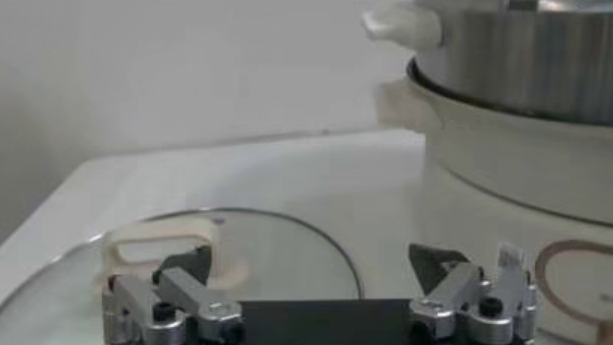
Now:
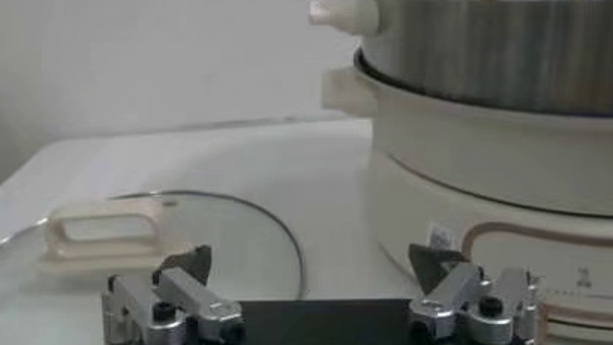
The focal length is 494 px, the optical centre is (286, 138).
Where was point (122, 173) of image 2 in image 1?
[162, 190]
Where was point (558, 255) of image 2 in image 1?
out of view
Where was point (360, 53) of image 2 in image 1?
[414, 66]
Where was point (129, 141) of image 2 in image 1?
[165, 157]
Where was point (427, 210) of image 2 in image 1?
[496, 228]
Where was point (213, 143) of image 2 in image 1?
[250, 157]
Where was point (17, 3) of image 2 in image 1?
[54, 22]
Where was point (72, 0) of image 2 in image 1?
[108, 18]
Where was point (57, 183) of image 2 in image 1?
[98, 201]
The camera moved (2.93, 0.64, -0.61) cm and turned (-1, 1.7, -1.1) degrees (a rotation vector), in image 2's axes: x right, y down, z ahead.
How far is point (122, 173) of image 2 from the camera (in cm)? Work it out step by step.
Same point in image 1: (162, 190)
Lens distortion: small
Corrected for the turn = (162, 190) rotated by (1, -1.7, 1.1) degrees = (146, 179)
Shift in x = 146 - 122 = 24 px
Pixels from centre = 146 - 286 = -140 px
Depth = (focal length * move right - pixels from centre * move ahead) / shift = (494 * 2.93 - (-140) * (-0.61)) / 24 = (1447.42 - 85.4) / 24 = 1362.02 / 24 = 56.8 cm
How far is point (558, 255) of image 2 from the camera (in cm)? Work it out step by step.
Same point in image 1: out of view, so can't triangulate
Depth by eye ≈ 26.9 cm
